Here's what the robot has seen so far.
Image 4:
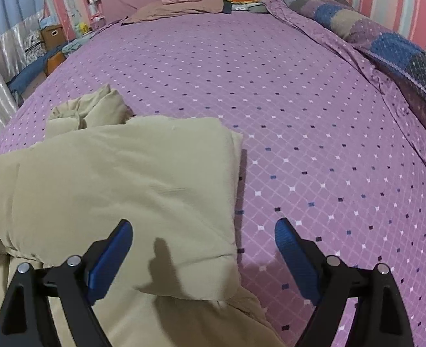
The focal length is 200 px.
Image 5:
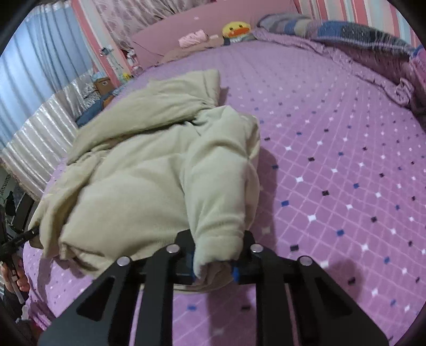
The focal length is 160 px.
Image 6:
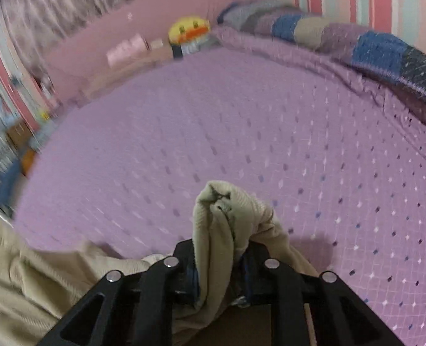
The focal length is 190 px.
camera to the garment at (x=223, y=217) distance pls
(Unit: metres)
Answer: 0.093 meters.
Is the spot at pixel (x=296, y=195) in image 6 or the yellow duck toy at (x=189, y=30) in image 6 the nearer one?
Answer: The spot at pixel (x=296, y=195) in image 6.
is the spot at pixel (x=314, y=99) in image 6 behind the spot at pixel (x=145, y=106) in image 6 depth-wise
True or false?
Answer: False.
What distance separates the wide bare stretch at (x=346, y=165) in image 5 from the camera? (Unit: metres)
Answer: 0.150 meters.
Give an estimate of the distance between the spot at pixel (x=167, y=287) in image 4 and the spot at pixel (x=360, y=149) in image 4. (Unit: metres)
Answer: 0.369 meters.
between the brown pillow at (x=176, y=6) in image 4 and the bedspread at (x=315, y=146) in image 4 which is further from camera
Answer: The brown pillow.
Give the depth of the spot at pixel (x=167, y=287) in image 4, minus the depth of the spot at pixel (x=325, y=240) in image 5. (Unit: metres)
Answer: 0.031 meters.
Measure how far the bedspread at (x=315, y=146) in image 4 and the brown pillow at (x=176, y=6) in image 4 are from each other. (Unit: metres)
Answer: 1.332 meters.
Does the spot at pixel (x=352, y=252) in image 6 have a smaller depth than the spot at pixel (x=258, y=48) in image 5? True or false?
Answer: True.
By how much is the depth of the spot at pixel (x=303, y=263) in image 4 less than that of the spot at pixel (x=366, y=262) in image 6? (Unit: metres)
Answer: 0.094 meters.
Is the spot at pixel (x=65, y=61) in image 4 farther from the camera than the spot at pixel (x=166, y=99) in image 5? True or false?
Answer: True.
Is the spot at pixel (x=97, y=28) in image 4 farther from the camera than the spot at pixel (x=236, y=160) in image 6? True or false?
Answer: True.
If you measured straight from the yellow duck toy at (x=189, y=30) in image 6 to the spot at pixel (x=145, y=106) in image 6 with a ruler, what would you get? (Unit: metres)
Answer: 0.820 meters.
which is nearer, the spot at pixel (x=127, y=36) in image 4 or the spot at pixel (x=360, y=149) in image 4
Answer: The spot at pixel (x=360, y=149) in image 4.
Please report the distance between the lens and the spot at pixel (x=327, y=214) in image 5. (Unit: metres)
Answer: 0.128 meters.
